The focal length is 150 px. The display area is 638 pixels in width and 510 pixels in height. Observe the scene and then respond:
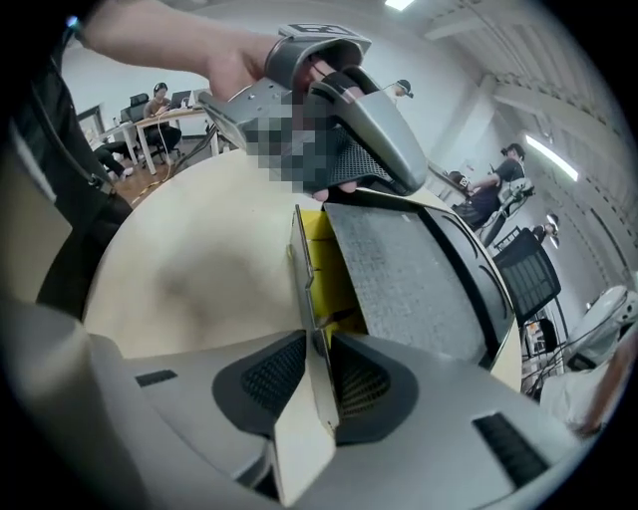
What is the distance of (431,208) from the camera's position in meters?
0.18

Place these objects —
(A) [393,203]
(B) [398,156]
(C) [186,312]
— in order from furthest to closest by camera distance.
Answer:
(A) [393,203], (C) [186,312], (B) [398,156]

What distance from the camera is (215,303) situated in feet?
0.40

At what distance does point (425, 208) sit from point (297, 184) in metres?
0.17

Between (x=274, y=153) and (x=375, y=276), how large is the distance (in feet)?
0.40

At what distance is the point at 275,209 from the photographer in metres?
0.21

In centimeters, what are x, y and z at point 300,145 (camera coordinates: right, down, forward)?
(-1.4, -8.7, 10.6)

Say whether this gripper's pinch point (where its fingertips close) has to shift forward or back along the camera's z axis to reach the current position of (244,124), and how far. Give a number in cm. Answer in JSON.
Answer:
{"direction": "back", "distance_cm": 3.4}

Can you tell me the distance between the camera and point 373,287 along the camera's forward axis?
0.322 ft

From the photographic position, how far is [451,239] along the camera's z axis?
0.14 meters

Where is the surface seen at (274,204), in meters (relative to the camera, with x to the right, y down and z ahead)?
(-0.066, -0.074, 0.221)

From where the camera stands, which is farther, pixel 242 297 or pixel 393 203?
pixel 393 203

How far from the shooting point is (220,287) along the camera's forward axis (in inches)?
5.18

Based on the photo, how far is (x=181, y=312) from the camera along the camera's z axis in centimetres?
10.7

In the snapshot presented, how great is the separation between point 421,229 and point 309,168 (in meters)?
0.14

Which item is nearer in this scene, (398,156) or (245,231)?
(398,156)

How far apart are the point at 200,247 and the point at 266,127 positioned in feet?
0.48

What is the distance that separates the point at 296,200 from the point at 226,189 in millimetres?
120

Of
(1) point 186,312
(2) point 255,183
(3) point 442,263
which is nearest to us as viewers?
(1) point 186,312

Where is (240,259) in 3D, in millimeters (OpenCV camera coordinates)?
(-84, 7, 154)

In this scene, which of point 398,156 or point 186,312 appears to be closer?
point 398,156

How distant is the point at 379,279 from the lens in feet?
0.34

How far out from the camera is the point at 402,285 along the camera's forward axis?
0.10 m

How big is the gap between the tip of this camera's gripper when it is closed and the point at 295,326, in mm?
27

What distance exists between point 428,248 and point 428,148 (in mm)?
3541

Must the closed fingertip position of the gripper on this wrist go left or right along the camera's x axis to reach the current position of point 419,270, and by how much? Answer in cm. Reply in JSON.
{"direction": "right", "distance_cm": 9.7}

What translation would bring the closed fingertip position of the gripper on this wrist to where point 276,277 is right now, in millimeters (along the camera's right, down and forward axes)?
(-35, -28, 45)
